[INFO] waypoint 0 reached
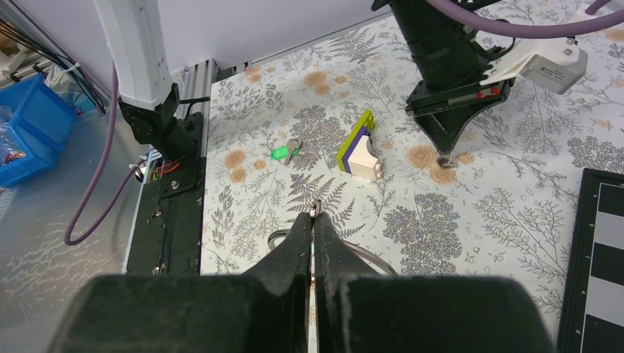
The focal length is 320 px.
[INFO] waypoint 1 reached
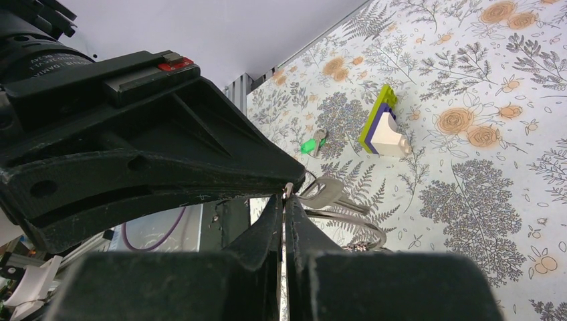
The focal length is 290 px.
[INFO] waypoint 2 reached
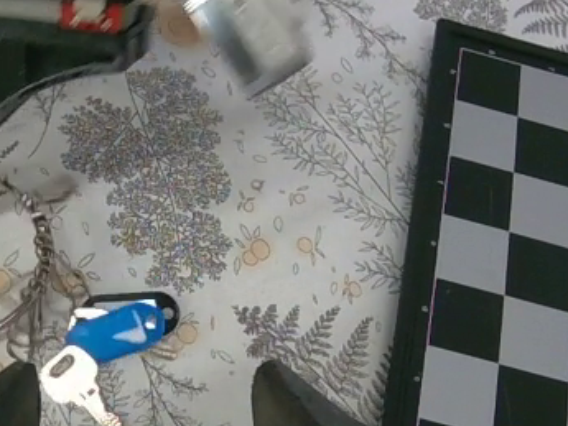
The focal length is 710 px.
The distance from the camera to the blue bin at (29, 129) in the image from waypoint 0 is 0.659 meters.
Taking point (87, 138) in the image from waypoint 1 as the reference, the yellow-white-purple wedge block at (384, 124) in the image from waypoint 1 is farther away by 0.261 meters.
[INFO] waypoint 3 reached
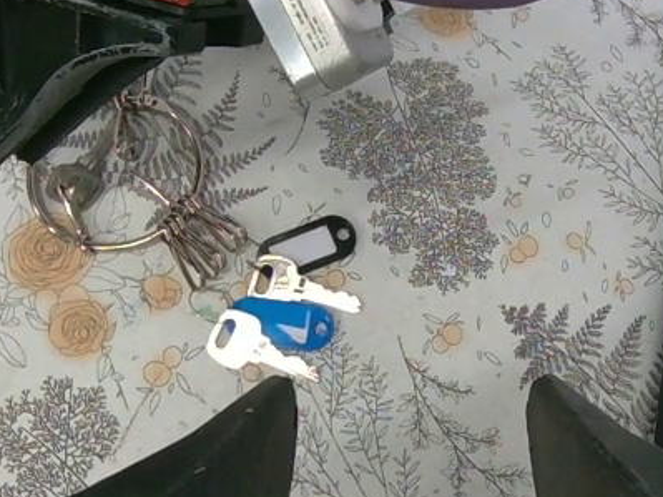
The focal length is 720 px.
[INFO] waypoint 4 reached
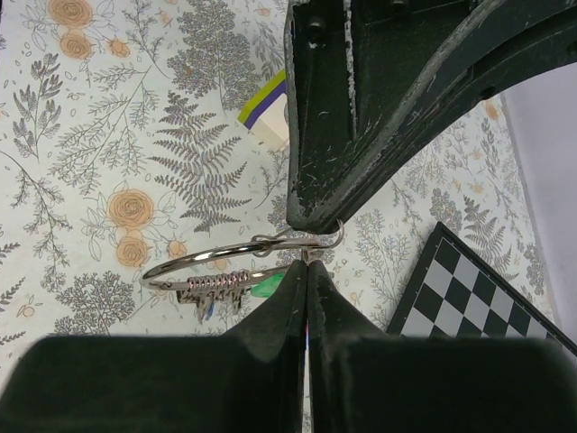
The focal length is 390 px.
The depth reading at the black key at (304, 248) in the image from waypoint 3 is 0.350 meters.
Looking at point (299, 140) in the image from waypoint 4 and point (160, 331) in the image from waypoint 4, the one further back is point (160, 331) in the image from waypoint 4.
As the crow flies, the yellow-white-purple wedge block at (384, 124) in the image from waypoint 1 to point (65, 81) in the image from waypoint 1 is 0.339 meters.
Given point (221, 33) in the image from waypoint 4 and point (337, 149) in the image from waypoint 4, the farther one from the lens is point (221, 33) in the image from waypoint 4.
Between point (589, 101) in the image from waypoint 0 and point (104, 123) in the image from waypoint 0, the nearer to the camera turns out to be point (589, 101) in the image from waypoint 0.
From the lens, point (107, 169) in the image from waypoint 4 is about 0.377 meters away.
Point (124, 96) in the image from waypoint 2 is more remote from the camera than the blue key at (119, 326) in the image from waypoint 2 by 0.071 meters.
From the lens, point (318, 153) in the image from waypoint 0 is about 0.496 meters away.
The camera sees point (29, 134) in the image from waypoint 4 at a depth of 0.359 meters.
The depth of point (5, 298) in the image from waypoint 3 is 0.346 meters.
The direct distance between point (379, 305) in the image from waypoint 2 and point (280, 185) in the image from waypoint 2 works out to 0.081 meters.
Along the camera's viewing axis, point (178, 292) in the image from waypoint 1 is 0.031 meters out.
